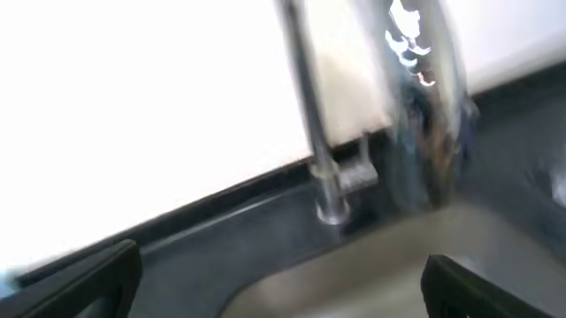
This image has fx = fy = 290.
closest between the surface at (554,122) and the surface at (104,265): the surface at (104,265)
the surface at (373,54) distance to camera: 435 millimetres
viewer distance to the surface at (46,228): 421 millimetres
